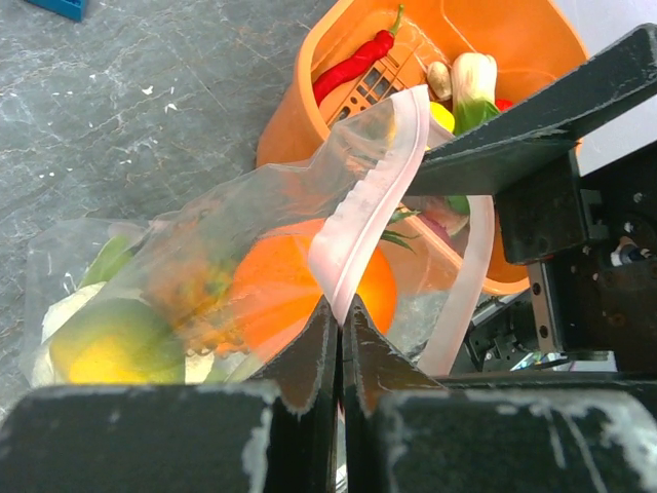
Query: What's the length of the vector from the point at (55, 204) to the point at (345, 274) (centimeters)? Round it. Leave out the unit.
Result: 33
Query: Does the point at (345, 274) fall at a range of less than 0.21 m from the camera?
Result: yes
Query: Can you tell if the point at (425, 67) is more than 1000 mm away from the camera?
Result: no
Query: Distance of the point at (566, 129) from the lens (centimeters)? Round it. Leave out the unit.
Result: 16
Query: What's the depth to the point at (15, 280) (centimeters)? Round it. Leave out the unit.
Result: 34
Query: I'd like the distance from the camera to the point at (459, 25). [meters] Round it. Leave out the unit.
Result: 0.57
